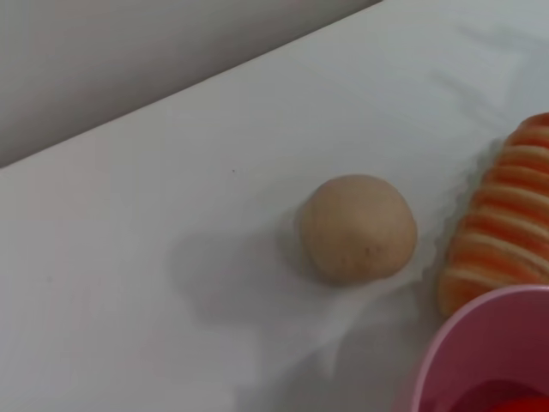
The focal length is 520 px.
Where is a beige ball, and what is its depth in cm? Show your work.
Location: (357, 227)
Edges: (301, 243), (412, 214)
Span in the image = sqrt((412 - 301)^2 + (243 - 214)^2) = 115 px
Real span ≈ 6.1 cm
Distance = focal length * real span / span in the image = 520 * 6.1 / 115 = 27.6 cm
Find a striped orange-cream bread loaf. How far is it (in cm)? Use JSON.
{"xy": [502, 215], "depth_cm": 27.4}
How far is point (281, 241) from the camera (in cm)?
30.7
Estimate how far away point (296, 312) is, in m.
0.29
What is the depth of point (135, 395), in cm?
26.6
